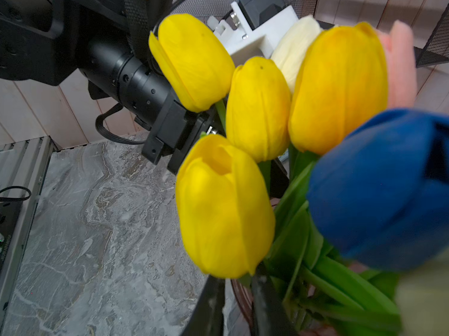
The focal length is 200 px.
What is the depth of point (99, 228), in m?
0.365
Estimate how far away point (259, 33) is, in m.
0.144
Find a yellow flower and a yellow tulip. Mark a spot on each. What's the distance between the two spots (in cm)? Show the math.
Yellow flower: at (192, 57), depth ≈ 9.4 cm
Yellow tulip: at (340, 93), depth ≈ 6.9 cm
Difference in the image plane ≈ 6.1 cm
Depth difference = 9.4 − 6.9 = 2.5 cm
Distance = √(difference in the image plane² + depth difference²) = √(6.1² + 2.5²) = 6.6 cm
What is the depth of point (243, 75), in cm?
8.6
